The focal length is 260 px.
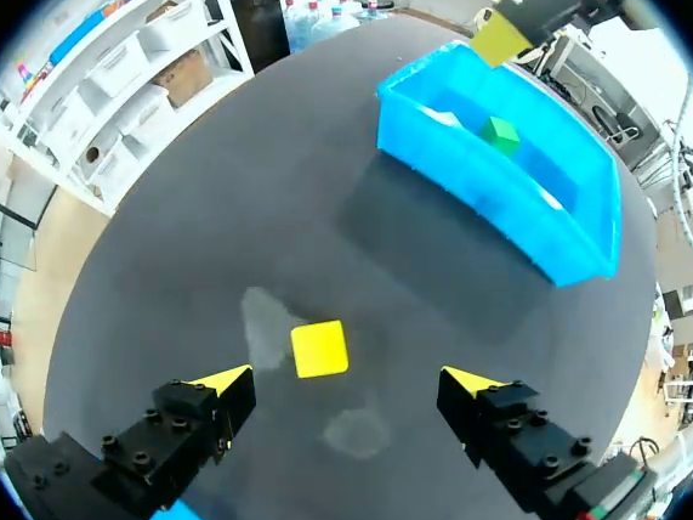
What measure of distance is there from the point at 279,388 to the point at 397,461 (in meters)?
0.11

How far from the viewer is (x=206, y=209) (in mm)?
209

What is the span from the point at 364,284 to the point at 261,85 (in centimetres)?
28.3

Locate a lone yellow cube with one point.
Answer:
(318, 349)

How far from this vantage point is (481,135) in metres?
0.23

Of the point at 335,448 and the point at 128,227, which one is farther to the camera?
the point at 128,227

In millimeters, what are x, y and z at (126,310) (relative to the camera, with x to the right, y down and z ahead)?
(-220, 45, 181)

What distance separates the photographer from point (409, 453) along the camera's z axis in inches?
5.86

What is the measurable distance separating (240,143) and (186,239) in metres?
0.11

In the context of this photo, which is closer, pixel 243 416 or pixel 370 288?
pixel 243 416

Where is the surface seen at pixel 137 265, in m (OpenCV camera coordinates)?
(-0.210, 0.001, 0.195)

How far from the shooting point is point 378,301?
184 mm

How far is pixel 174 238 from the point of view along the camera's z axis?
20.1 centimetres

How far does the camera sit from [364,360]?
6.76 inches

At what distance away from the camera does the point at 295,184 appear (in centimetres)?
21.4

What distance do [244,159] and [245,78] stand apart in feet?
4.54

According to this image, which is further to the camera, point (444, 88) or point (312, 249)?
point (444, 88)

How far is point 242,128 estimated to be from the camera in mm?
238
